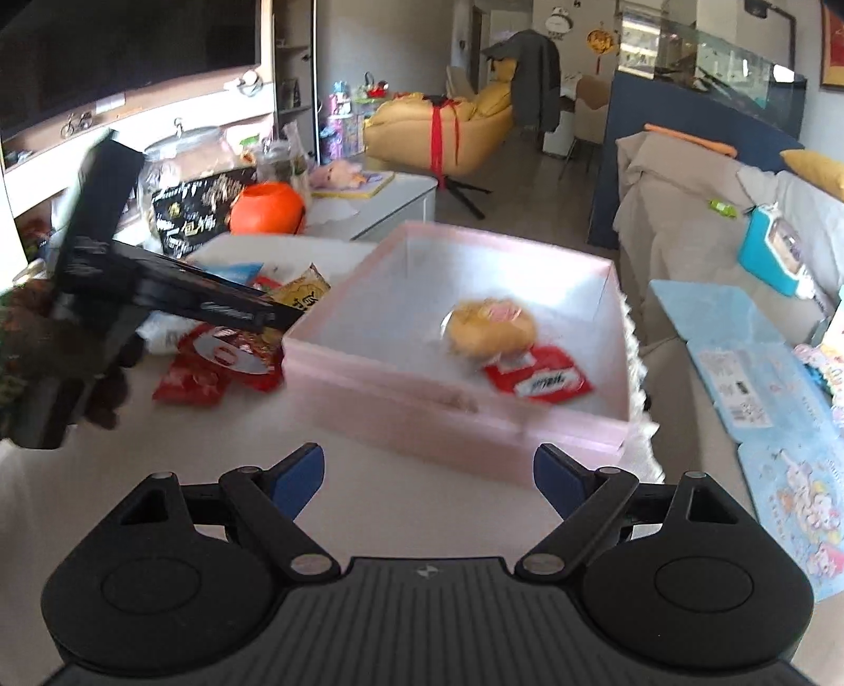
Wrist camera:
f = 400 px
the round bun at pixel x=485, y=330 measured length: 7.0 cm
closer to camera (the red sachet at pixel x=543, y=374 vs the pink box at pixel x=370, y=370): The pink box
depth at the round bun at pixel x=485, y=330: 28.4 cm
